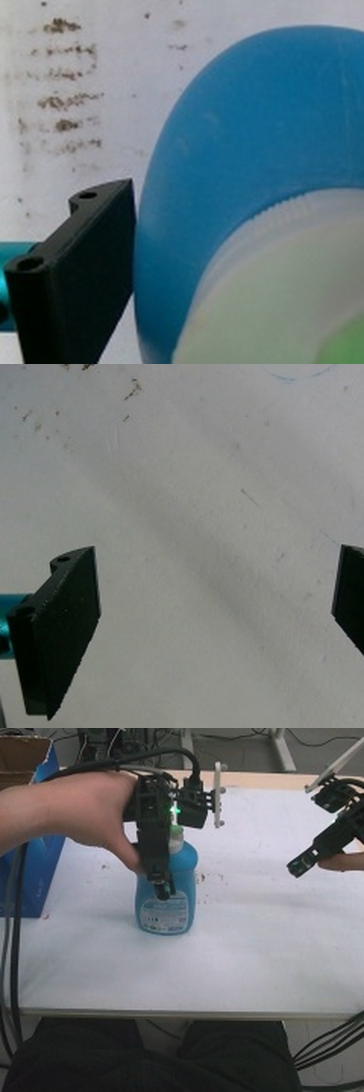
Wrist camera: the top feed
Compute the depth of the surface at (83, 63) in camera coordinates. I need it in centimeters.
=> Roughly 22.4 cm from the viewpoint.
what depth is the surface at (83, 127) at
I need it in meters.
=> Somewhere near 0.230 m.
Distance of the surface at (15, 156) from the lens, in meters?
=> 0.237 m from the camera.
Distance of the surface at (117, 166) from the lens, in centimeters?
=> 23.0 cm.
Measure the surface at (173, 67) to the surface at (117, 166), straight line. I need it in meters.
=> I'd say 0.055 m.
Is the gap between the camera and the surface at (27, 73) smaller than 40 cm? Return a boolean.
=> true
